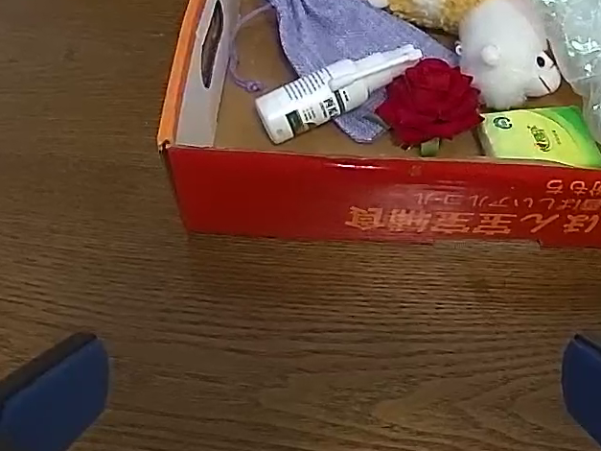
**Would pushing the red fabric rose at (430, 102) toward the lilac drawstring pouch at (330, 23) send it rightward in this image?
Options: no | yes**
no

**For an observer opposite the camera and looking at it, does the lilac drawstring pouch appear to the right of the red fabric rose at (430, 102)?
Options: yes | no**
yes

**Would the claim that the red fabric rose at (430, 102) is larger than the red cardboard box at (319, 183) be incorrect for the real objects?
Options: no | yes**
yes

